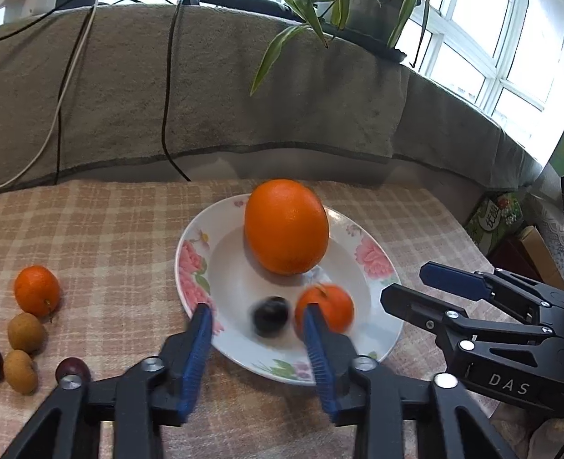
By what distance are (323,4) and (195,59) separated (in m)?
0.216

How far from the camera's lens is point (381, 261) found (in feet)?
0.782

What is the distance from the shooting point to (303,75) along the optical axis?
0.291 meters

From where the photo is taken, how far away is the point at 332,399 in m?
0.069

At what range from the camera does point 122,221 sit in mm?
230

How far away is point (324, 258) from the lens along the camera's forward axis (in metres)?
0.252

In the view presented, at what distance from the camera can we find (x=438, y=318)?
12.6cm

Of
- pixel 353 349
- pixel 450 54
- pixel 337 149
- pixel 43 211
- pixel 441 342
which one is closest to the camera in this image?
pixel 353 349

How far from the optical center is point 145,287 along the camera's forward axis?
0.189 meters

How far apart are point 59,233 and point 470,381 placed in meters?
0.309

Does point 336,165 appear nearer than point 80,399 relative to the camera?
No

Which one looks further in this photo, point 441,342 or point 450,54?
point 450,54

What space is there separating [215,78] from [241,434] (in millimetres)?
310

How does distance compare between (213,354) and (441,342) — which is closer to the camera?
(441,342)

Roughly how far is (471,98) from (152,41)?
78.91 inches

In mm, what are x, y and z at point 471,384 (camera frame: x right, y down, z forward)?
(83, 64, 86)

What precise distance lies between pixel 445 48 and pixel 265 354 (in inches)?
67.55

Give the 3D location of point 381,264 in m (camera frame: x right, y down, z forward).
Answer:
(0.089, 0.030, 0.236)

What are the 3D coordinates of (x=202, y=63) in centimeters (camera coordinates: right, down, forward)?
(-7.8, -17.0, 24.2)

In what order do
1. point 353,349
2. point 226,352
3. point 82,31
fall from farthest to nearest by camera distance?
1. point 82,31
2. point 226,352
3. point 353,349

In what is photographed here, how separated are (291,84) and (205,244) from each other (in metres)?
0.212

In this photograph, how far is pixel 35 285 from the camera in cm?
12.9

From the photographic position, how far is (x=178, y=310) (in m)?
0.184
